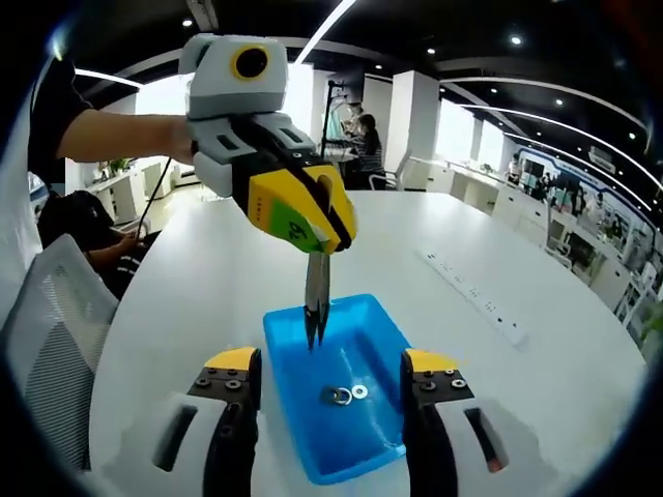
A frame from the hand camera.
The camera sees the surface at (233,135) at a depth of 11 cm.
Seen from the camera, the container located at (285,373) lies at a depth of 19 cm.
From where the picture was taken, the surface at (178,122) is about 14 cm away.
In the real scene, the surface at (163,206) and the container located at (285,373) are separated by 370 cm, point to point.
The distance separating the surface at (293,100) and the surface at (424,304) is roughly 426 cm.
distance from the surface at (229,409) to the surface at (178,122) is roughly 22 cm
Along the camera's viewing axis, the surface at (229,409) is 5 cm out.
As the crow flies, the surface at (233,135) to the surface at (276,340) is 19 cm.
